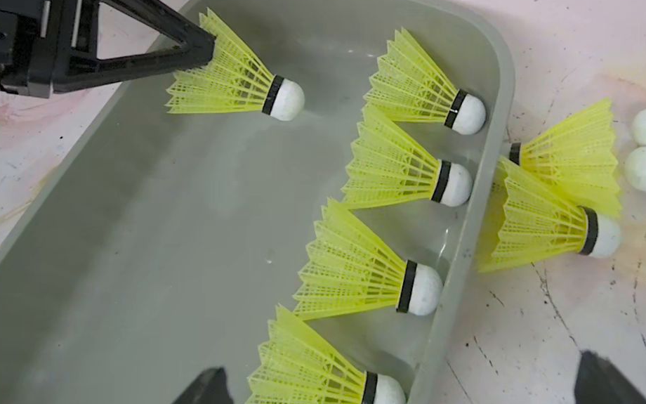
depth difference (the point at 82,364 farther than the point at 492,249) = 8.1cm
range to the point at 27,142 = 44.1cm
camera-to-point at 450,12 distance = 28.2cm
real distance the point at 82,364 to the point at 497,391 = 25.4cm
spatial distance the point at 450,12 to the point at 225,332 = 23.3cm
